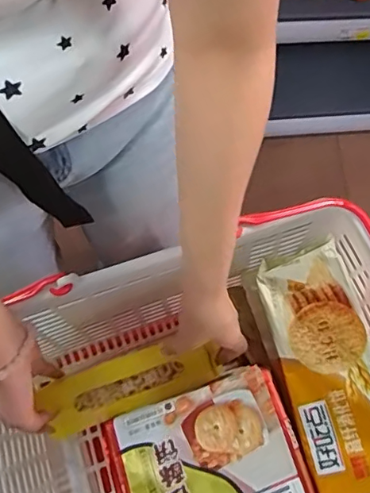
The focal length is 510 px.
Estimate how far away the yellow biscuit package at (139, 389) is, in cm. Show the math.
Edges: (42, 414), (215, 351)
True size ≈ 19.1 cm
Size in pixels = √((215 − 42)² + (414 − 351)²) = 184 px
Depth = focal length × true size / size in pixels = 510 × 19.1 / 184 = 52.9 cm
